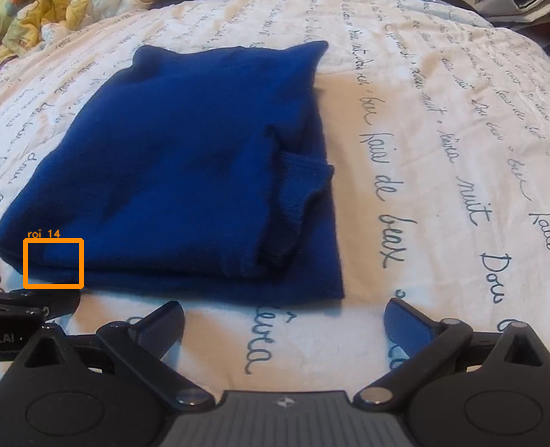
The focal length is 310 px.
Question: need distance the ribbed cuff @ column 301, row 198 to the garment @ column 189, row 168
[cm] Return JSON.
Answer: {"result_cm": 7.3}

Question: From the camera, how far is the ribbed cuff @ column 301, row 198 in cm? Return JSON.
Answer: {"result_cm": 15.9}

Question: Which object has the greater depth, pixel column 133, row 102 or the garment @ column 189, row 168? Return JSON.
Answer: {"result": "pixel column 133, row 102"}

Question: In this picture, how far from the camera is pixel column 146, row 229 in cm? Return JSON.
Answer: {"result_cm": 16.0}

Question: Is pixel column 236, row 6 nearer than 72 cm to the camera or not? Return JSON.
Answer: {"result": true}

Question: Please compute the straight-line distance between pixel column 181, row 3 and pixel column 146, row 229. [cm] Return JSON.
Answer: {"result_cm": 75.4}

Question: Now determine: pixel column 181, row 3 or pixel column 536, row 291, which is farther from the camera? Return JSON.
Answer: {"result": "pixel column 181, row 3"}

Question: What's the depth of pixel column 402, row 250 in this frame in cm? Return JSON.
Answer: {"result_cm": 17.2}

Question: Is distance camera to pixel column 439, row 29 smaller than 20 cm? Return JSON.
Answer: {"result": false}

